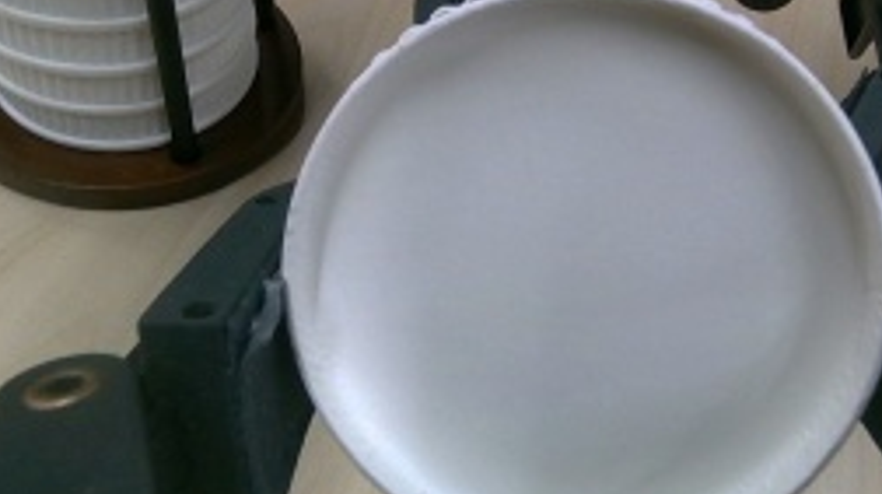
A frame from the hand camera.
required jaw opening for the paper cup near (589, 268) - 6 cm
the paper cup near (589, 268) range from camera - 8 cm
